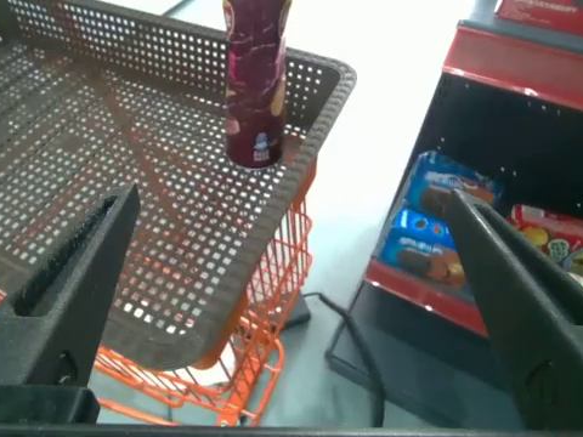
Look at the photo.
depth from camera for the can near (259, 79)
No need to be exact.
25 centimetres
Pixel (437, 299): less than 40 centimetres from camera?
nope
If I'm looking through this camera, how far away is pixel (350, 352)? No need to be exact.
89 centimetres
